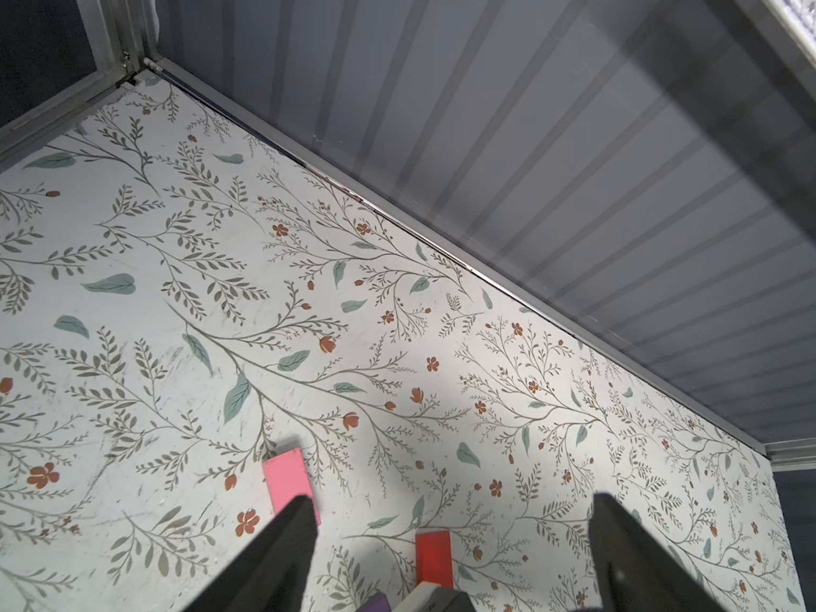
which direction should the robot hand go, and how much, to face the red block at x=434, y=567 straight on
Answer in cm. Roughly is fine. left by 1; down by 24
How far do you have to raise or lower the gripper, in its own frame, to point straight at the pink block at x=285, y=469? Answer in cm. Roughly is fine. down by 15
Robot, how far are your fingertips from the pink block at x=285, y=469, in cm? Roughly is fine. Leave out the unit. 24
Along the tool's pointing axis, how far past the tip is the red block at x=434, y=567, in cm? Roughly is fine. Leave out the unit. 12
